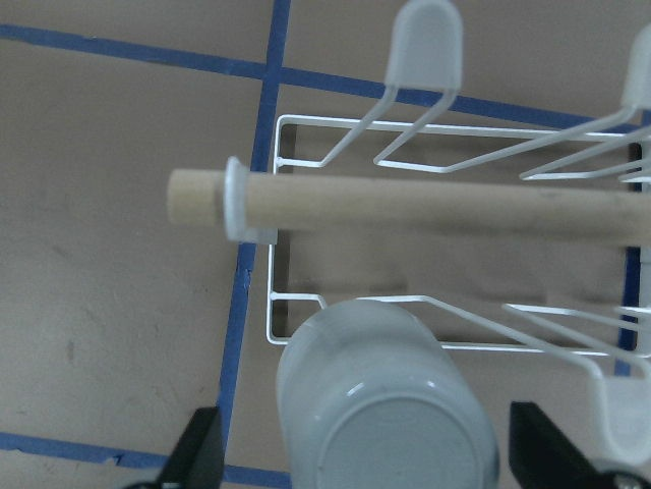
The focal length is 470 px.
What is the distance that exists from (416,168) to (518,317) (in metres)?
0.11

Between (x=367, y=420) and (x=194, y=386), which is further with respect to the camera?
(x=194, y=386)

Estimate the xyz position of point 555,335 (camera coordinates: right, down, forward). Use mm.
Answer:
(139, 55, 287)

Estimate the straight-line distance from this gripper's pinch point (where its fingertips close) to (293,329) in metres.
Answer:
0.12

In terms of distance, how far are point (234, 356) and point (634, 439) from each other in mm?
206

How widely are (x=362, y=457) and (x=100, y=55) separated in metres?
0.27

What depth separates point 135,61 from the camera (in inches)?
11.15

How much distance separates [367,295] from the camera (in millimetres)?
284

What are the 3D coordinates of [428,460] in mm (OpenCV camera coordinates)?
(27, 57, 124)

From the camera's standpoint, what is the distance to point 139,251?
0.919 ft

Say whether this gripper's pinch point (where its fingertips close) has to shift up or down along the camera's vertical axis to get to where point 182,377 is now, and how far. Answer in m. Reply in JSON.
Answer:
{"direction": "down", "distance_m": 0.021}

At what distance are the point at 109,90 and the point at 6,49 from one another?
2.62 inches

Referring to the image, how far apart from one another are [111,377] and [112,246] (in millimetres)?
77

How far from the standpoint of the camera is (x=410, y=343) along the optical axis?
14.7cm

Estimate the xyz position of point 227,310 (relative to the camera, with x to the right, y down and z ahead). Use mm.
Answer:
(-60, 39, 281)

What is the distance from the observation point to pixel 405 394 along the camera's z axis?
123 mm

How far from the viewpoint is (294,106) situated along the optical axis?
28.6 centimetres

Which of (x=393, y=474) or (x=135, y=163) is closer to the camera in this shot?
(x=393, y=474)

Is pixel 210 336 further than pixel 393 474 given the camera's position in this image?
Yes

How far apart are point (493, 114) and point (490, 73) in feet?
0.08

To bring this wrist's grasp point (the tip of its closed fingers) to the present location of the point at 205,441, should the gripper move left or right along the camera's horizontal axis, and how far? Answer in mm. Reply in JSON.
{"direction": "left", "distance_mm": 44}

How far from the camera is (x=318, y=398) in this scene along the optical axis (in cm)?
12.9

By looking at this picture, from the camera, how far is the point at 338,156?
285mm

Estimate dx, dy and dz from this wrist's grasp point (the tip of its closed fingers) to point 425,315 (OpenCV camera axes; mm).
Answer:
(47, -15, 125)

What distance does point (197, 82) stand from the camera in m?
0.28
